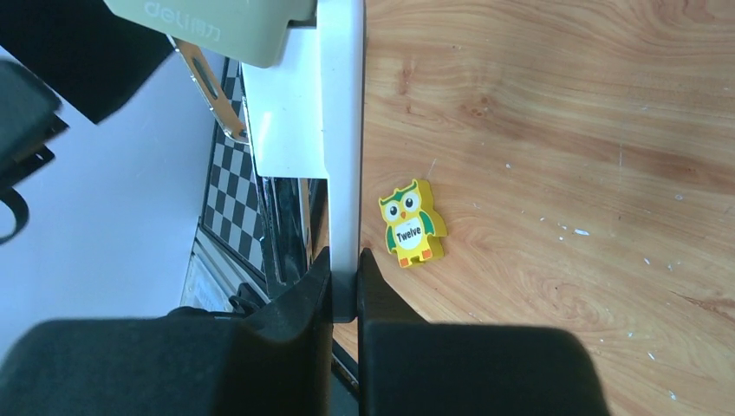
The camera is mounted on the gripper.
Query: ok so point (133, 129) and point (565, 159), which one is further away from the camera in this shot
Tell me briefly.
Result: It would be point (133, 129).
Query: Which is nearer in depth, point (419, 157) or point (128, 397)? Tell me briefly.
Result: It looks like point (128, 397) is nearer.
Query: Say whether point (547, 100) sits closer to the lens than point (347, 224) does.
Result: no
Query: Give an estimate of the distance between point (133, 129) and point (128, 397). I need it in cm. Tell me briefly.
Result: Straight line: 64.9 centimeters.
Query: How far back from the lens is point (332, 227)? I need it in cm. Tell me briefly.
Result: The camera is 10.4 centimeters from point (332, 227).
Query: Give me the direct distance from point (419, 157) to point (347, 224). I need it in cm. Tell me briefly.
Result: Roughly 25.2 centimeters in a straight line.
